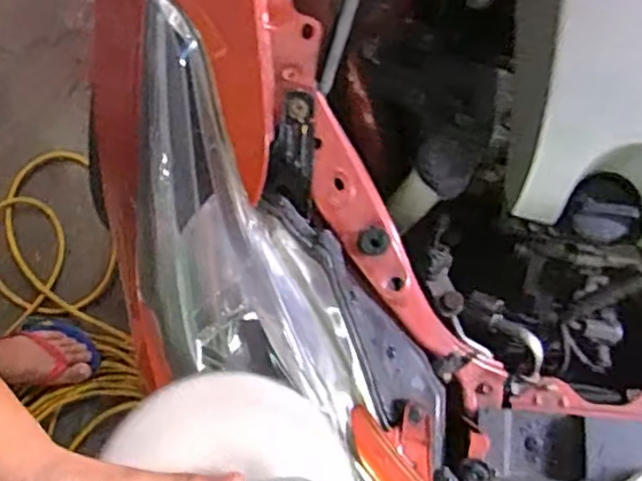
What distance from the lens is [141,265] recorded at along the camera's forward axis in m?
0.65

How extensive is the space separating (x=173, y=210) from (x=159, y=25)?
15.7 centimetres

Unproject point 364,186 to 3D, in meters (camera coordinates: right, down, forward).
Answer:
(0.034, -0.043, 0.591)

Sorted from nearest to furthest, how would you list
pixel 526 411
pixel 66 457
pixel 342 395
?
pixel 66 457, pixel 342 395, pixel 526 411

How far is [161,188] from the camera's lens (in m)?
0.61

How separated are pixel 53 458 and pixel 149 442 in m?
0.12

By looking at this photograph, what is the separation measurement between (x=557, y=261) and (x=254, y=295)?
0.39m

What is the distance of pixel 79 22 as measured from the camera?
153.1cm

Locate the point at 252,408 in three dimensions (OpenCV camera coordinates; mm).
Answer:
(-53, 129, 511)

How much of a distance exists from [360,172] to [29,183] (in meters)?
0.97

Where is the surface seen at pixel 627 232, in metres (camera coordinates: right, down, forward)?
(0.266, -0.003, 0.664)

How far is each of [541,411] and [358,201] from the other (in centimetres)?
28.6

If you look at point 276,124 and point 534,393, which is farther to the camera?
point 534,393

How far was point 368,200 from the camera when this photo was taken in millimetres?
586

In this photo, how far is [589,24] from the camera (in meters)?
0.62

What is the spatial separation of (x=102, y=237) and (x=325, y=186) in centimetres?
84.7

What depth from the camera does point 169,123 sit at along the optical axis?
602mm

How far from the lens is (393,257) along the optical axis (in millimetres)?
603

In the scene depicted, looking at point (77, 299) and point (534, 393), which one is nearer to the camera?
point (534, 393)

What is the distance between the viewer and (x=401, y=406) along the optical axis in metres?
0.57

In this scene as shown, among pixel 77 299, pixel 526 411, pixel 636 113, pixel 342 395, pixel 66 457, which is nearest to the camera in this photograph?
pixel 66 457

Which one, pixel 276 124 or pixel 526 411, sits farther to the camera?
pixel 526 411

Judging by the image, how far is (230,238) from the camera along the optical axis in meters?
0.57
